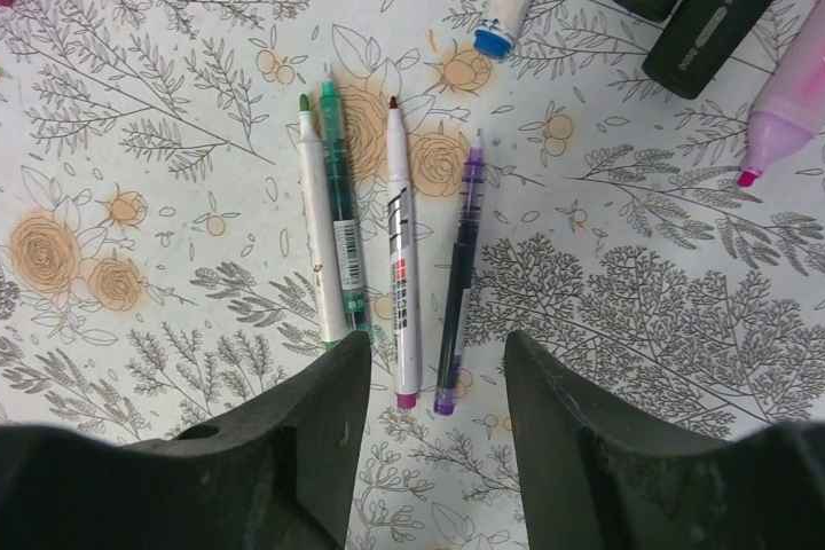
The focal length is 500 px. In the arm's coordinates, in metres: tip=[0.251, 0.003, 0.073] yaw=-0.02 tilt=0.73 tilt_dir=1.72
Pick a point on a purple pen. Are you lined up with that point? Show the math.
Purple pen: at (472, 182)
Spot straight below the gripper: (461, 299)
Offset right in the image ~ 0.004 m
Offset up in the image ~ 0.049 m
Image right, in the arm's axes = (cos(yaw), sin(yaw)) = (cos(-0.02), sin(-0.02)) = (1.000, -0.020)
Image up, in the arm's axes = (-sin(yaw), cos(yaw)) = (0.020, 1.000)
Move = offset right * image right + offset up * image up = 0.004 * (1.000, -0.020) + 0.049 * (0.020, 1.000) = (0.005, 0.049) m
New position = tip + move = (0.251, 0.003) + (0.005, 0.049) = (0.256, 0.052) m
Length of the move = sqrt(0.005**2 + 0.049**2) = 0.049 m
Lined up (within 0.02 m)? 0.049 >= 0.02, so no
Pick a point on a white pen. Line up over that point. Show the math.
White pen: at (405, 295)
Spot straight below the gripper: (461, 299)
Offset right in the image ~ -0.024 m
Offset up in the image ~ 0.003 m
Image right, in the arm's axes = (cos(yaw), sin(yaw)) = (cos(-0.02), sin(-0.02)) = (1.000, -0.020)
Image up, in the arm's axes = (-sin(yaw), cos(yaw)) = (0.020, 1.000)
Move = offset right * image right + offset up * image up = -0.024 * (1.000, -0.020) + 0.003 * (0.020, 1.000) = (-0.024, 0.003) m
New position = tip + move = (0.251, 0.003) + (-0.024, 0.003) = (0.227, 0.006) m
Length of the move = sqrt((-0.024)**2 + 0.003**2) = 0.024 m
Lined up already (within 0.02 m)? 0.024 >= 0.02, so no
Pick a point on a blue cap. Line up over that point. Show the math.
Blue cap: at (493, 45)
Spot straight below the gripper: (461, 299)
Offset right in the image ~ 0.013 m
Offset up in the image ~ 0.100 m
Image right, in the arm's axes = (cos(yaw), sin(yaw)) = (cos(-0.02), sin(-0.02)) = (1.000, -0.020)
Image up, in the arm's axes = (-sin(yaw), cos(yaw)) = (0.020, 1.000)
Move = offset right * image right + offset up * image up = 0.013 * (1.000, -0.020) + 0.100 * (0.020, 1.000) = (0.015, 0.100) m
New position = tip + move = (0.251, 0.003) + (0.015, 0.100) = (0.266, 0.103) m
Length of the move = sqrt(0.015**2 + 0.100**2) = 0.101 m
Lined up already (within 0.02 m)? 0.101 >= 0.02, so no
